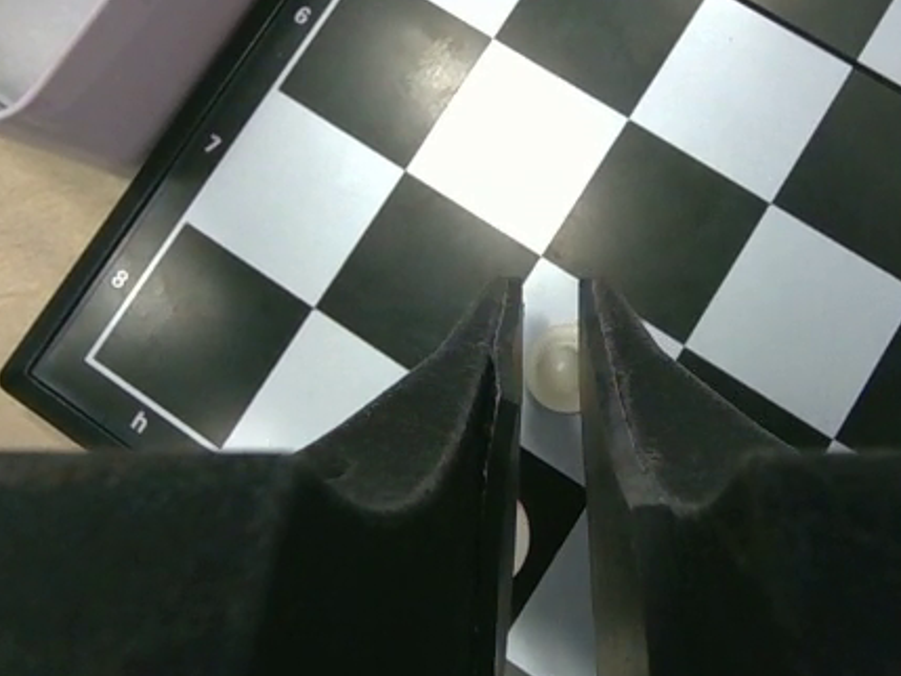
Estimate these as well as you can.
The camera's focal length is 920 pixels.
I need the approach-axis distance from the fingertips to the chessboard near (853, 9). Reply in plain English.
Around 5.9 cm to go.
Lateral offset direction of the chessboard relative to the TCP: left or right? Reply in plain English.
Pretty sure it's right.
